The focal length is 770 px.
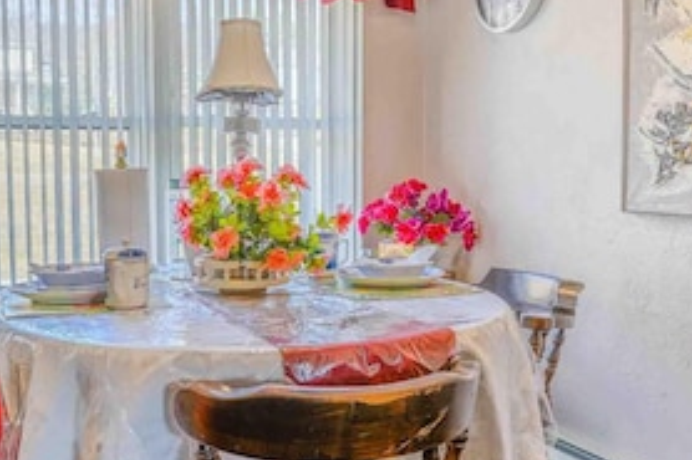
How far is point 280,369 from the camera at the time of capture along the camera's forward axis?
1.46 m

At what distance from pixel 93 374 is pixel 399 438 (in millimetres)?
608

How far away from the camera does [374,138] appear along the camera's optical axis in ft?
11.8

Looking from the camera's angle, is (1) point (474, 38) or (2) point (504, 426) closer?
(2) point (504, 426)

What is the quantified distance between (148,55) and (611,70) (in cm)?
175

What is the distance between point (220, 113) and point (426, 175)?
104 centimetres

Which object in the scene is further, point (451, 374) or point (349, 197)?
point (349, 197)

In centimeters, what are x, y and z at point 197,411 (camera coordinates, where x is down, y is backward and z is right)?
(29, -123, -24)

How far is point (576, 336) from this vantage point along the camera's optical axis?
9.19ft

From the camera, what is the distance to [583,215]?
2.77m

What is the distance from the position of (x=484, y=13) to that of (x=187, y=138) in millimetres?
1311

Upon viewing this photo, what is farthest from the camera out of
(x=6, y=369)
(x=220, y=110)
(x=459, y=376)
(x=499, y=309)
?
(x=220, y=110)

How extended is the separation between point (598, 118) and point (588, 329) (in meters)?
0.73

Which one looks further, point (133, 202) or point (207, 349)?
point (133, 202)

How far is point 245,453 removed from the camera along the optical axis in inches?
47.1

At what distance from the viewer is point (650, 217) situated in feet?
8.17

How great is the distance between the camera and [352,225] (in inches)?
138

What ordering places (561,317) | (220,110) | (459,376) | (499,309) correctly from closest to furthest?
(459,376) < (499,309) < (561,317) < (220,110)

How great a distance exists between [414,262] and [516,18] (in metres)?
1.26

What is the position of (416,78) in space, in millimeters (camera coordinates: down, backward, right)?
(-715, -3664, 323)

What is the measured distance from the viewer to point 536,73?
116 inches

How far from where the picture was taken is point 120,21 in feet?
9.95

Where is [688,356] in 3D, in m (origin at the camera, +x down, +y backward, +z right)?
(0.38, -2.38, 1.01)
